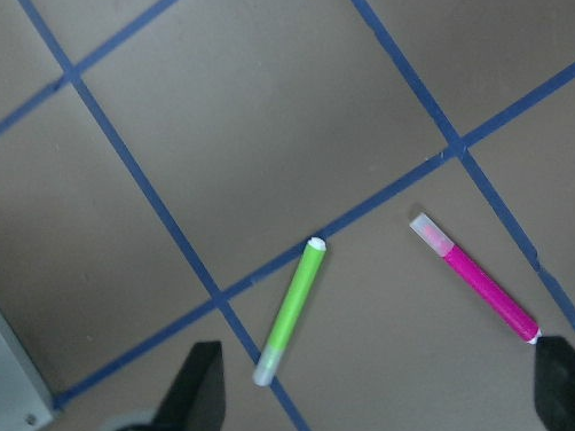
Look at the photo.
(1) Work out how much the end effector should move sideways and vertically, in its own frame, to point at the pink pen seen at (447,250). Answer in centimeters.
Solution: Right: 7.4 centimeters; down: 4.0 centimeters.
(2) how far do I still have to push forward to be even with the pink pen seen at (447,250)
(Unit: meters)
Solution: 0.255 meters.
